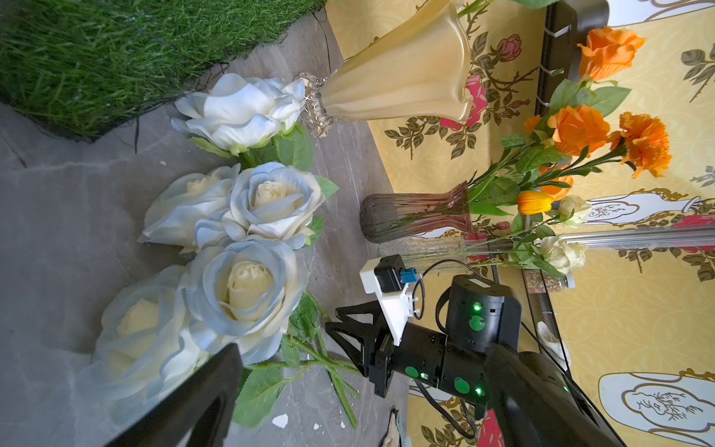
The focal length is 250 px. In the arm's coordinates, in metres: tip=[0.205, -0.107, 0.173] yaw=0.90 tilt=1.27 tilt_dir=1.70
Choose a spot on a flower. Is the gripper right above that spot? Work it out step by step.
Flower: pixel (612, 47)
Spot straight below the gripper: (191, 340)
Offset right in the picture ≈ 0.250 m
Offset up in the picture ≈ 0.295 m
Picture right, in the arm's axes = (cos(yaw), sin(yaw)) = (cos(0.90), sin(0.90)) = (0.622, 0.783)
Picture up, in the arm's axes = (-sin(yaw), cos(yaw)) = (-0.783, 0.622)
Move = offset right × picture right + offset up × picture up = 0.250 × (0.622, 0.783) + 0.295 × (-0.783, 0.622) = (-0.075, 0.379) m
Target = tip + move = (0.205, -0.107) + (-0.075, 0.379) = (0.130, 0.272) m
Length of the move = √((-0.075)² + 0.379²) = 0.386 m
Lined up (within 0.02 m)? 0.386 ≥ 0.02, so no
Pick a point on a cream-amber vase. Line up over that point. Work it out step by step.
Cream-amber vase: pixel (406, 76)
Spot straight below the gripper: (191, 340)
Offset right in the picture ≈ 0.145 m
Offset up in the picture ≈ 0.256 m
Picture right, in the arm's axes = (cos(yaw), sin(yaw)) = (cos(0.90), sin(0.90)) = (0.622, 0.783)
Picture up, in the arm's axes = (-sin(yaw), cos(yaw)) = (-0.783, 0.622)
Move = offset right × picture right + offset up × picture up = 0.145 × (0.622, 0.783) + 0.256 × (-0.783, 0.622) = (-0.110, 0.273) m
Target = tip + move = (0.205, -0.107) + (-0.110, 0.273) = (0.095, 0.166) m
Length of the move = √((-0.110)² + 0.273²) = 0.294 m
Lined up before the move (within 0.02 m)? 0.294 ≥ 0.02, so no
